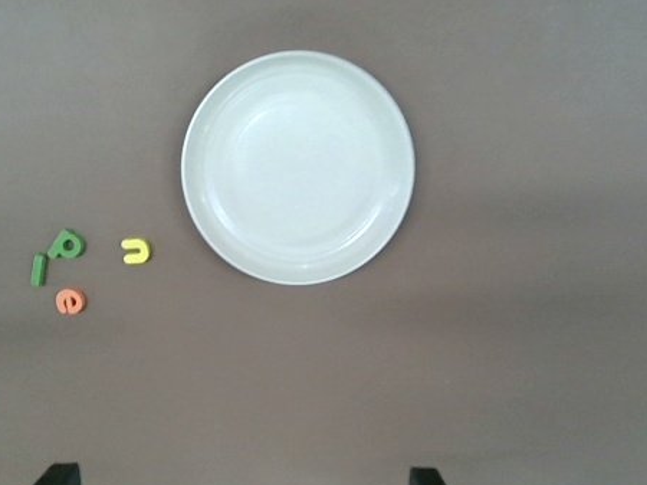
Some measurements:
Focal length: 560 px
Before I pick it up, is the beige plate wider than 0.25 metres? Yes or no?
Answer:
no
